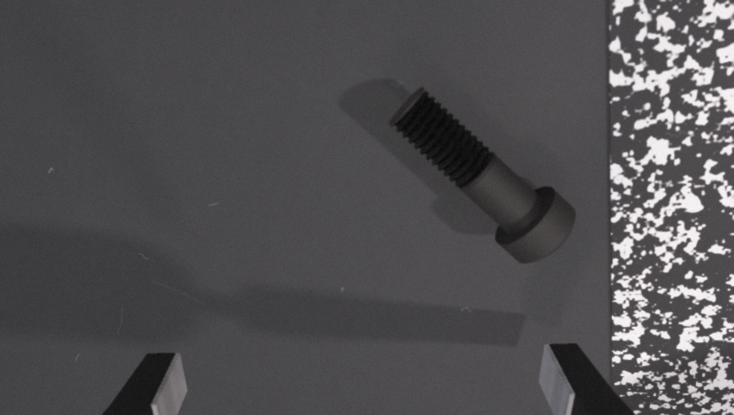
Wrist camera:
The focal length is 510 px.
In terms of distance to the camera, between the point at column 452, row 230 and the bolt near column 487, row 181 the larger belongs to the point at column 452, row 230.
The point at column 103, row 330 sits 7.9 inches from the camera.
With the point at column 705, row 264 set to zero depth, the point at column 645, row 377 sits at 0.8 inches.
The point at column 325, row 183 appears at a camera distance of 5.7 inches.
